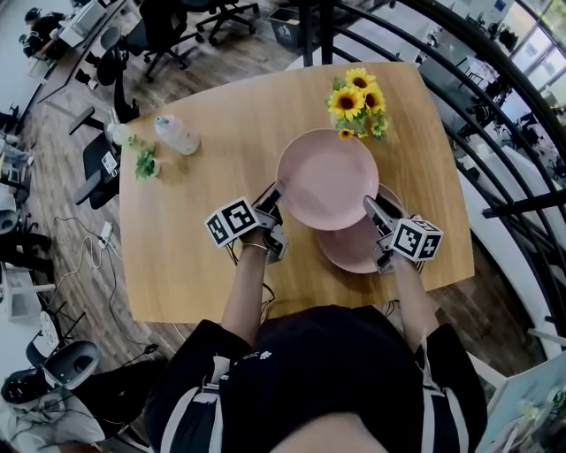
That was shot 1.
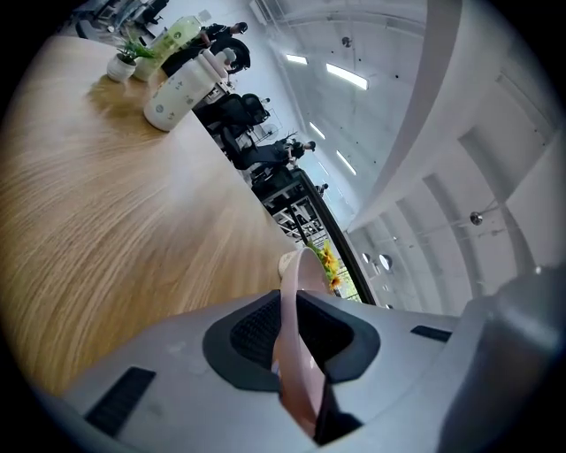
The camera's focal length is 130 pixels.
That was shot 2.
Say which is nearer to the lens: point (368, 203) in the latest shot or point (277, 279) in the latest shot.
Point (277, 279) in the latest shot
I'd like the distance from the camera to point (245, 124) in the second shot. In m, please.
1.30 m
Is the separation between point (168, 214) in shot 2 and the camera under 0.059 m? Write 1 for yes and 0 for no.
0
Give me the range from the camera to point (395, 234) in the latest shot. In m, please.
4.09 m
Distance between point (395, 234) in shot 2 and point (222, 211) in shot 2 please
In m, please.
5.67 m
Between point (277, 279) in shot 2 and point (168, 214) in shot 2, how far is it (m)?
0.28 m
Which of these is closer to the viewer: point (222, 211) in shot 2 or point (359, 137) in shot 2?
Point (222, 211) in shot 2
